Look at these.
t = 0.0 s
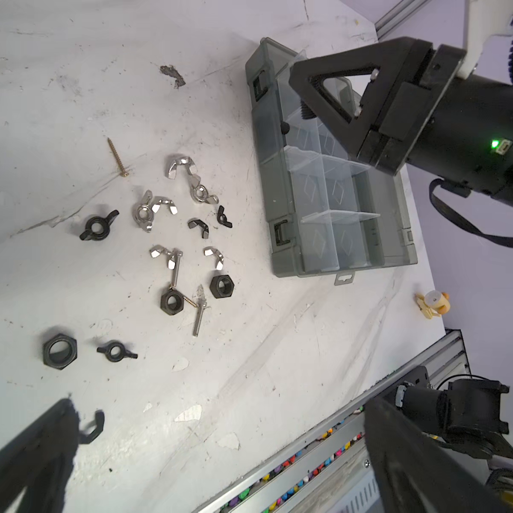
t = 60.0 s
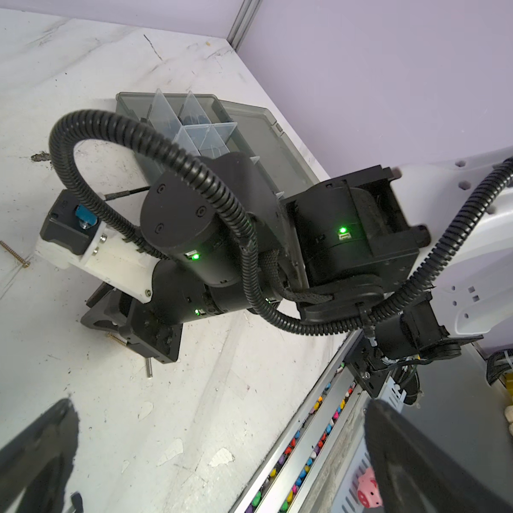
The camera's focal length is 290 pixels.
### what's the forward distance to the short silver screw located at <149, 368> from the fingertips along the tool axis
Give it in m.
0.168

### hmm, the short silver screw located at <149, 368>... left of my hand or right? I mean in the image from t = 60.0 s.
left

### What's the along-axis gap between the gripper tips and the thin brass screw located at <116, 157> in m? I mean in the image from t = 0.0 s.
0.238

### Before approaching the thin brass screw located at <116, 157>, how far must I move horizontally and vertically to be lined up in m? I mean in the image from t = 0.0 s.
left 0.104; up 0.037

